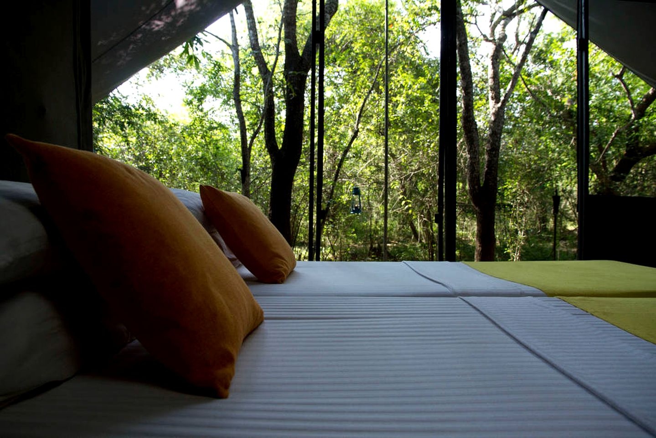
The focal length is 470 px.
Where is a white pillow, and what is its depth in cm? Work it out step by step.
Pixel: (204, 221)
Opposite edges: (180, 188), (239, 266)
Size in pixels = √((239 − 180)² + (266 − 188)²) = 98 px
Physical size ≈ 29.3 cm
Depth = focal length × physical size / size in pixels = 470 × 29.3 / 98 = 140.5 cm
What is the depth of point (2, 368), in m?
0.73
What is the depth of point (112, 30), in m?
1.81
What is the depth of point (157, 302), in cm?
80.9
